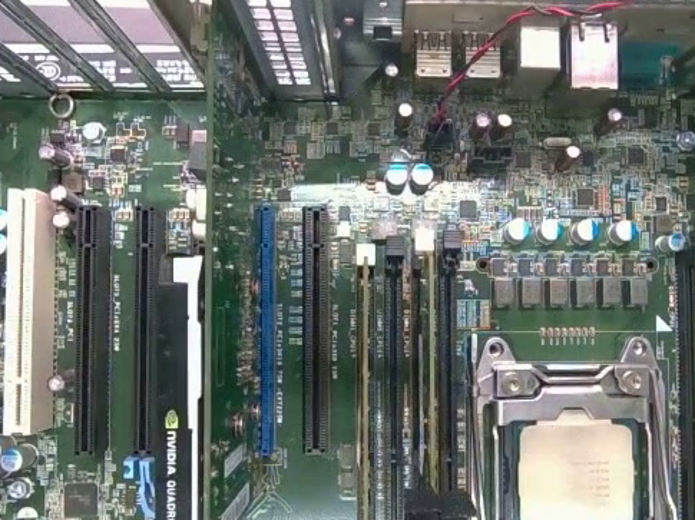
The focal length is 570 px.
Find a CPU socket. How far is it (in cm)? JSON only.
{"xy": [571, 473], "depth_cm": 20.9}
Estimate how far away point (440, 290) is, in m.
0.214
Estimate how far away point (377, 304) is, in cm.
21.4
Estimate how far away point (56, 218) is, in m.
0.198
